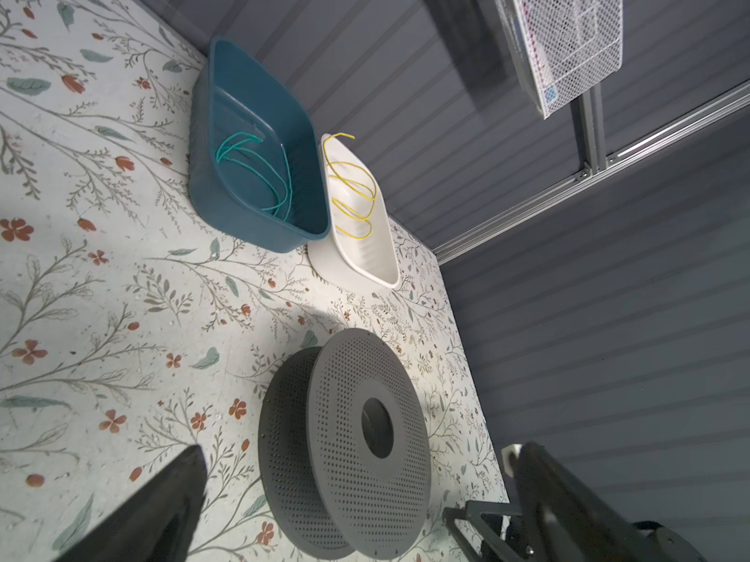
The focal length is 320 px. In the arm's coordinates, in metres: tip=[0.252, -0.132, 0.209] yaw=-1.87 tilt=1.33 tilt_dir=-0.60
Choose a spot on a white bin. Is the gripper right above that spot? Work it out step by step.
White bin: at (340, 256)
Going straight down, the gripper lands at: (106, 526)
Offset right in the picture: about 0.125 m
Offset up in the picture: about 0.273 m
Picture right, in the arm's axes = (cos(yaw), sin(yaw)) = (cos(-1.87), sin(-1.87)) = (-0.295, -0.956)
Picture up, in the arm's axes = (-sin(yaw), cos(yaw)) = (0.956, -0.295)
Move = offset right * picture right + offset up * picture up = 0.125 * (-0.295, -0.956) + 0.273 * (0.956, -0.295) = (0.224, -0.200) m
Goal = tip + move = (0.252, -0.132) + (0.224, -0.200) = (0.476, -0.332) m
Distance to move = sqrt(0.224^2 + (-0.200)^2) = 0.300 m
Lined up (within 0.02 m)? 0.300 >= 0.02, so no
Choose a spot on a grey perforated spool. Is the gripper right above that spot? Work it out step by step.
Grey perforated spool: at (305, 521)
Going straight down, the gripper lands at: (106, 526)
Offset right in the picture: about 0.157 m
Offset up in the picture: about 0.014 m
Picture right, in the arm's axes = (cos(yaw), sin(yaw)) = (cos(-1.87), sin(-1.87)) = (-0.295, -0.956)
Picture up, in the arm's axes = (-sin(yaw), cos(yaw)) = (0.956, -0.295)
Move = offset right * picture right + offset up * picture up = 0.157 * (-0.295, -0.956) + 0.014 * (0.956, -0.295) = (-0.033, -0.154) m
Goal = tip + move = (0.252, -0.132) + (-0.033, -0.154) = (0.219, -0.286) m
Distance to move = sqrt((-0.033)^2 + (-0.154)^2) = 0.157 m
Lined up (within 0.02 m)? 0.157 >= 0.02, so no
